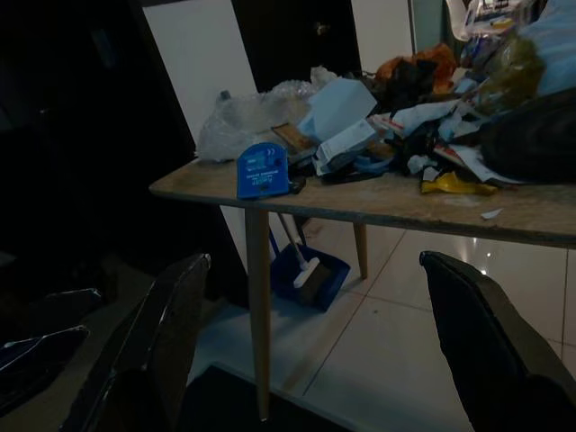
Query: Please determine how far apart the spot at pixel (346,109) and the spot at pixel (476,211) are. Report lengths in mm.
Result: ~274 millimeters
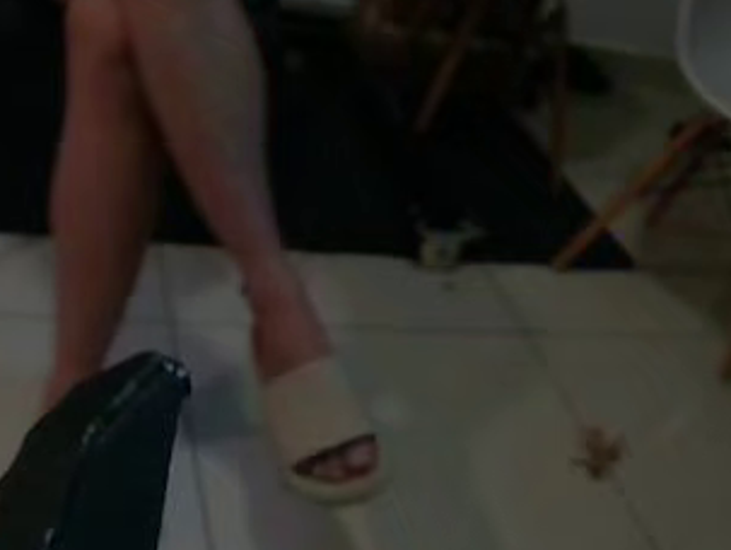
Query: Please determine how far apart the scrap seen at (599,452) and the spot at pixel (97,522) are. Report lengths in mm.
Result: ~1327 millimeters
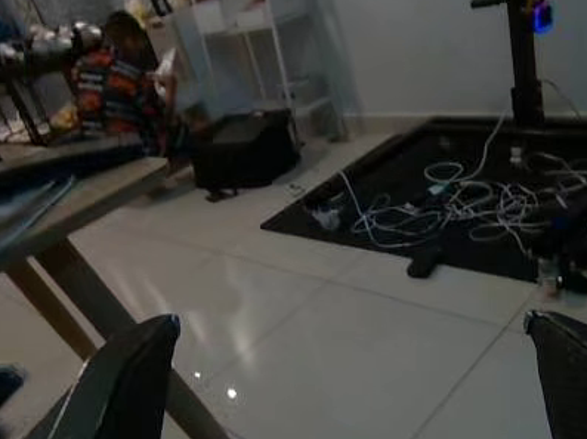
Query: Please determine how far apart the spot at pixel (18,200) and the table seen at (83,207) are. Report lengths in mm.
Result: ~144 millimeters
